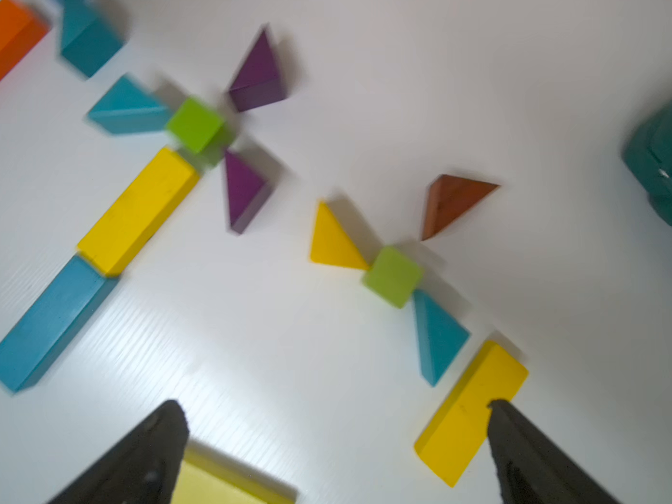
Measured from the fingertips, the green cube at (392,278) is 128 mm away.
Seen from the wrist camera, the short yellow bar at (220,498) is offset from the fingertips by 74 mm to the left.
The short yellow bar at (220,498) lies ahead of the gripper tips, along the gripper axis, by 54 mm.
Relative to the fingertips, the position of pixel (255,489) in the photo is lower.
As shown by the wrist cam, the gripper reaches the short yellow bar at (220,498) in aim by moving down.
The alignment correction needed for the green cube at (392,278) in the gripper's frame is 39 mm to the right and 30 mm down.
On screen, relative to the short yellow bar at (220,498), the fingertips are higher.
